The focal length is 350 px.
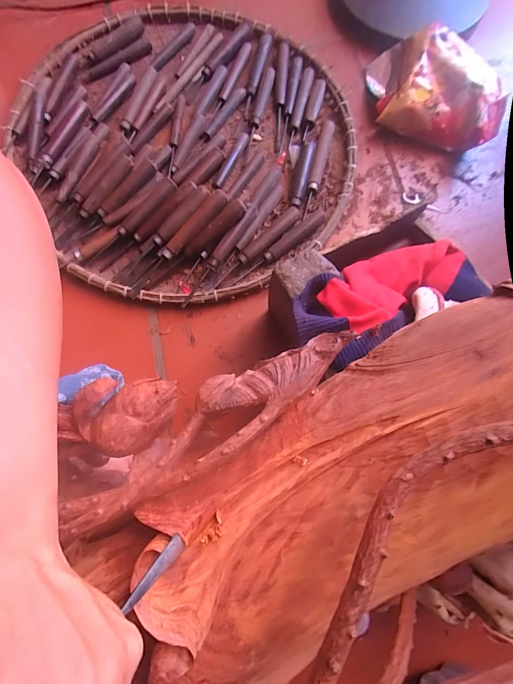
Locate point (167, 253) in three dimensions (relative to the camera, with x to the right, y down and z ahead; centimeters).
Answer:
(-12.3, -11.9, 47.4)

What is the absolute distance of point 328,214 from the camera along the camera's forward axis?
1.734 feet

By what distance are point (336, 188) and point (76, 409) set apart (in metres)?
0.49

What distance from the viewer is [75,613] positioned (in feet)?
0.42

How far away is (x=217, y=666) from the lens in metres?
0.20

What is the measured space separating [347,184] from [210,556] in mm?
504

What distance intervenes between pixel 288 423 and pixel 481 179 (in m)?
0.55

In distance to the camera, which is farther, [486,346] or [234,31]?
[234,31]

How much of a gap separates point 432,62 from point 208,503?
0.64 m

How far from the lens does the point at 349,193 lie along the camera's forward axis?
52.4cm

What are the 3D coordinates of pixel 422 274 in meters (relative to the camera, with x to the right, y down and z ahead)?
(0.172, -0.070, 0.371)

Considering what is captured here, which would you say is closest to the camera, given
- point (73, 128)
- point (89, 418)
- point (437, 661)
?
point (89, 418)

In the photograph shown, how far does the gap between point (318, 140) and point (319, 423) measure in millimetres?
496

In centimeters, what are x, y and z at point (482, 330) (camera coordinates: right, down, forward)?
(12.5, -0.6, 19.8)

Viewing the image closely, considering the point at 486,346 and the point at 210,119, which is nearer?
the point at 486,346

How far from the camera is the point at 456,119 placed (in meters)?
0.53

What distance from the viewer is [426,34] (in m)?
0.53

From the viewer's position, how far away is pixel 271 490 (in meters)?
0.21

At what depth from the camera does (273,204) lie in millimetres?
524

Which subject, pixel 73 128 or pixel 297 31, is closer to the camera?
pixel 73 128

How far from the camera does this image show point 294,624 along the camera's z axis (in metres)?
0.20

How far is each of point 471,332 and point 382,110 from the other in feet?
1.60

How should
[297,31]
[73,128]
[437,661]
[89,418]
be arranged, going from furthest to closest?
[297,31]
[73,128]
[437,661]
[89,418]
